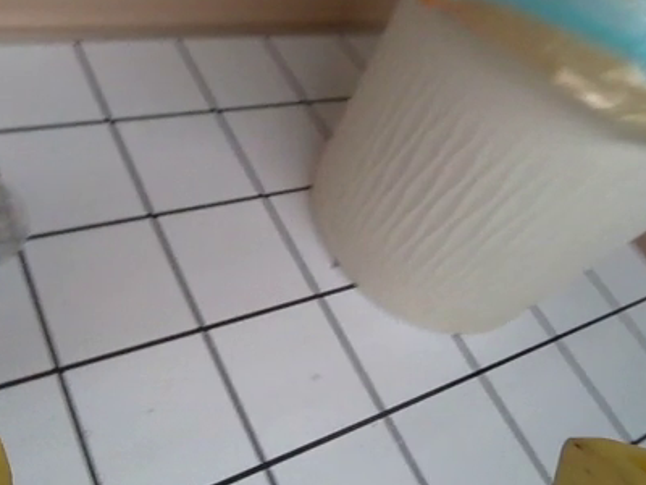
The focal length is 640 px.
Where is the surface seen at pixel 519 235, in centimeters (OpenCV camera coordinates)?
(12.2, -0.5, 40.8)

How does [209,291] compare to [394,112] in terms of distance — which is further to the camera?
[209,291]

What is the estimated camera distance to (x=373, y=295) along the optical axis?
19.85 inches

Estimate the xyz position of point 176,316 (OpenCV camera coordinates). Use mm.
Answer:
(-101, 51, 435)

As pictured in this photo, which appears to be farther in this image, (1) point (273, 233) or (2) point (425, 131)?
(1) point (273, 233)

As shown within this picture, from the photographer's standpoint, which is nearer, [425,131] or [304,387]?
[425,131]

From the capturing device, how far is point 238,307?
1.509 feet

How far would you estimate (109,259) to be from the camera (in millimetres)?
439

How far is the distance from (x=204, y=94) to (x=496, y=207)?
0.996 ft

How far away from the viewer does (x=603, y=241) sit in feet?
1.37

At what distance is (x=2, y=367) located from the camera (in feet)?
1.21

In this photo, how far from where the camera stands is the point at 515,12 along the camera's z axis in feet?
1.04

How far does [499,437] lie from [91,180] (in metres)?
0.36

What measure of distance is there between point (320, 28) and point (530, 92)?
44.7 cm

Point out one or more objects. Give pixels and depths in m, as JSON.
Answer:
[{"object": "cream bin", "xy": [486, 167], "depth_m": 0.376}]

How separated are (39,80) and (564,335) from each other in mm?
501

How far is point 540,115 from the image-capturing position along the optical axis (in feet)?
1.10

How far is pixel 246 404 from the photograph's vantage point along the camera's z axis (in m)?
0.42
